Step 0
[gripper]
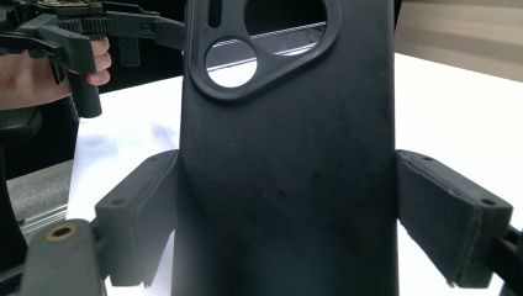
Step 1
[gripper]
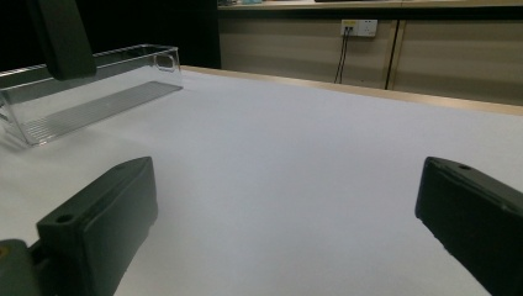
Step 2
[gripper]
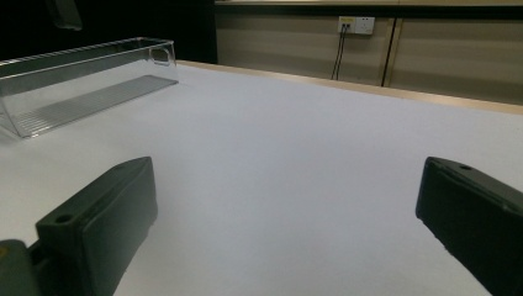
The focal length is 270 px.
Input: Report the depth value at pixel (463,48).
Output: approx. 48 in
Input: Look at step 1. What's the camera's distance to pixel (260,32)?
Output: approx. 64 in
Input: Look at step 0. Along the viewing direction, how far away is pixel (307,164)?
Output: approx. 3 in
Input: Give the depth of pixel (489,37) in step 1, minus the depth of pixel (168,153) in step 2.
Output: 34 in
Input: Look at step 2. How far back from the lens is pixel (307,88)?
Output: approx. 18 in
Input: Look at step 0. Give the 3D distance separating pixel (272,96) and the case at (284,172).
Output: approx. 1 in
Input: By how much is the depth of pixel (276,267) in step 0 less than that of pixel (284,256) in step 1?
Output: 4 in
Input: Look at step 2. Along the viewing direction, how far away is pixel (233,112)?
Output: approx. 15 in
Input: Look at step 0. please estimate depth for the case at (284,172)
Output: approx. 3 in
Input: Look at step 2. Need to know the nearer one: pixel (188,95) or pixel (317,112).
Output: pixel (317,112)
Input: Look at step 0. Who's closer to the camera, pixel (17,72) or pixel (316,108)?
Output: pixel (316,108)
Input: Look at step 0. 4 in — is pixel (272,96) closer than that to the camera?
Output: yes
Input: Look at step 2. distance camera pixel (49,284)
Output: approx. 2 in
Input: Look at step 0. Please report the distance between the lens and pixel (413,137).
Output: approx. 11 in
